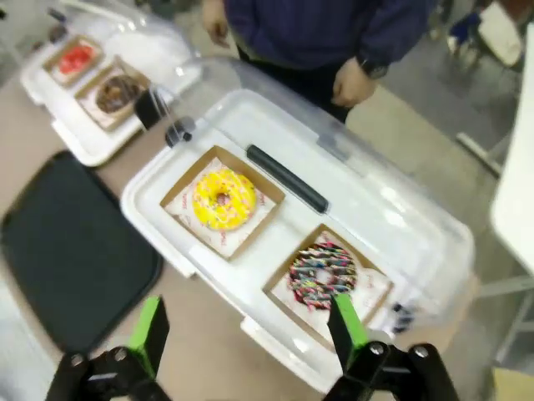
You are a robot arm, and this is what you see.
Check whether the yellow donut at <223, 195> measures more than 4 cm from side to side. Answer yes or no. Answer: yes
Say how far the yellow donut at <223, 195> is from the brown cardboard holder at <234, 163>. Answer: 5.4 cm
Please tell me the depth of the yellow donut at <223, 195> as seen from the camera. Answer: 44.8 cm
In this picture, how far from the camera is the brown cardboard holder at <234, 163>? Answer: 45.9 cm
